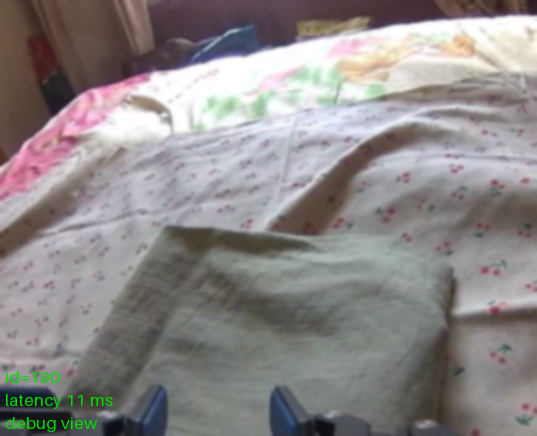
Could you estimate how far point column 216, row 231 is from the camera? Approximately 296 millimeters.
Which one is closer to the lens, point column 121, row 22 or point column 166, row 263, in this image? Point column 166, row 263 is in front.
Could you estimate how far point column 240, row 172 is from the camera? Estimated at 464 millimeters.
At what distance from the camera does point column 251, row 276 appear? 260 millimeters or so.
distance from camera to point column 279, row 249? Estimated at 282 millimeters.
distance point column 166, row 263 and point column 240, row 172 About 203 millimeters apart.
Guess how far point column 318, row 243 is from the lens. That's 282 millimeters.
